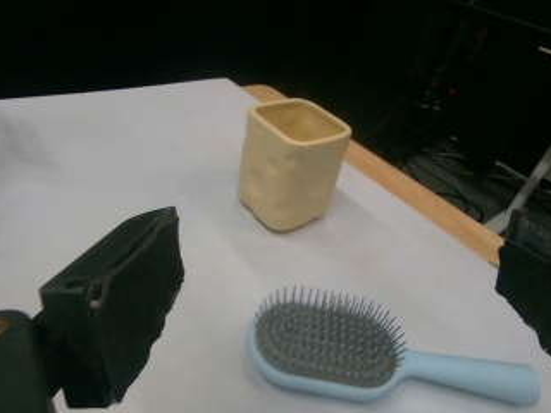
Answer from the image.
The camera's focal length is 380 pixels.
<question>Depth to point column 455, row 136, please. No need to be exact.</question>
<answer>roughly 1.9 meters</answer>
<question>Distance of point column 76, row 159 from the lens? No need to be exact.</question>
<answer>roughly 0.4 meters</answer>
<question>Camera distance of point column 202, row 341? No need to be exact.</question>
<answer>roughly 0.3 meters</answer>
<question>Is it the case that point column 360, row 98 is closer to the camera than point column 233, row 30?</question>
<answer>no</answer>
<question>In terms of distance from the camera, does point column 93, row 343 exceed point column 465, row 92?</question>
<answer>no</answer>
